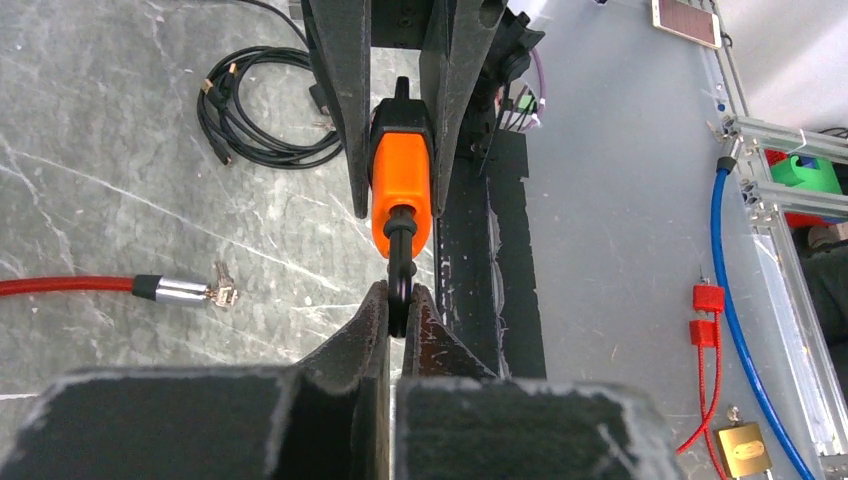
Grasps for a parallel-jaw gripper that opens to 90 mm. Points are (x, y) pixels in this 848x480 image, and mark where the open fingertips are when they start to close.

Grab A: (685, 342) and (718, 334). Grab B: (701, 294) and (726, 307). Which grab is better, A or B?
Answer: A

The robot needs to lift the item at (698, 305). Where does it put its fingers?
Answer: [[681, 346], [723, 338]]

